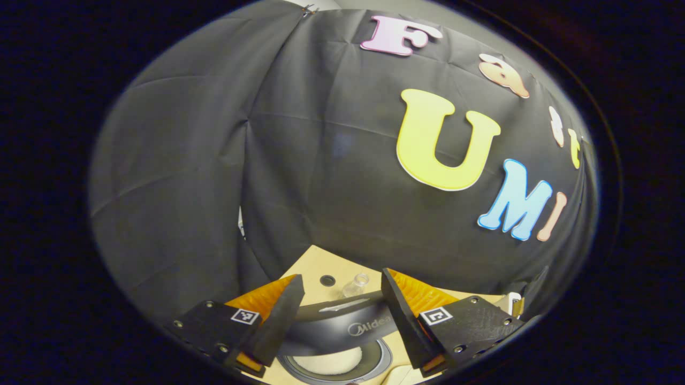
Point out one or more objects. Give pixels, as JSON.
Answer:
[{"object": "open rice cooker", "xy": [342, 334]}]

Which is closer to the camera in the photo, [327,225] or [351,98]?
[351,98]

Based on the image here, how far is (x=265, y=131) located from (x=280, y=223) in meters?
0.44

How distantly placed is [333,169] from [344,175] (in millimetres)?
45

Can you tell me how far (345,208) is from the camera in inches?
23.73

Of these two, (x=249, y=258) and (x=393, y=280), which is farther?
(x=249, y=258)

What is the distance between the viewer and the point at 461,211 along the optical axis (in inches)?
19.38

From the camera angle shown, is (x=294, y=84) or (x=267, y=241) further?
(x=267, y=241)

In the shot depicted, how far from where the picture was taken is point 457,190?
0.46 metres

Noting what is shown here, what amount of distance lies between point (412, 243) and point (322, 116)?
59.6 cm

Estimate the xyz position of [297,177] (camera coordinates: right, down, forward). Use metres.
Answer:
(-0.171, -0.088, 0.609)

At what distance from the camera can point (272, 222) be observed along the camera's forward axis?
28.27 inches

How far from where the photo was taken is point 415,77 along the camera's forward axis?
1.206 ft

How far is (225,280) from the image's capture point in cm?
63.4

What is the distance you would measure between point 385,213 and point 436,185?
0.670ft

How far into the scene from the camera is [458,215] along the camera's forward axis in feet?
1.64

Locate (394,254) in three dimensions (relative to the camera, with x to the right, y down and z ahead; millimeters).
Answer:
(200, 252, 625)

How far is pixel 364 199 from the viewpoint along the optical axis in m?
0.57
